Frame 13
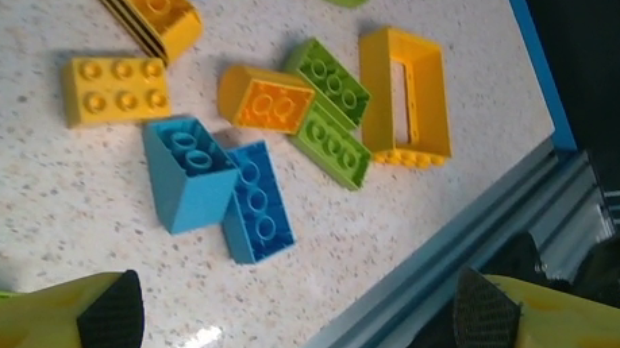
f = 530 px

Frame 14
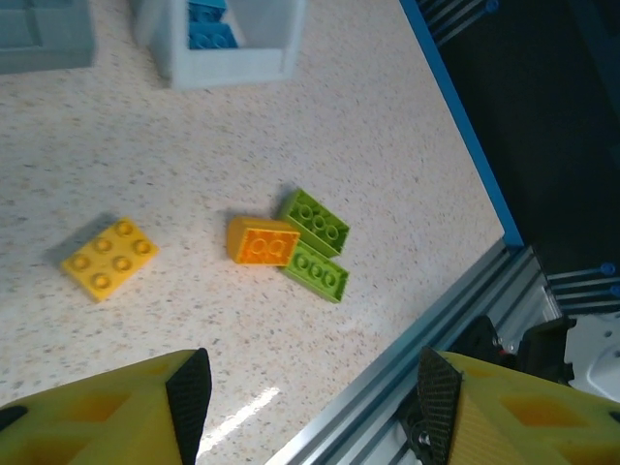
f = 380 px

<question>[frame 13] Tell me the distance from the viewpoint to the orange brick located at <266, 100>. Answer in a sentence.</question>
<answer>The distance from the camera to the orange brick located at <266, 100> comes out to 0.312 metres.</answer>
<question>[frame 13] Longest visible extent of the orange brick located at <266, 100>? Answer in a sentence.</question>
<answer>End to end, the orange brick located at <266, 100> spans about 0.056 metres.</answer>
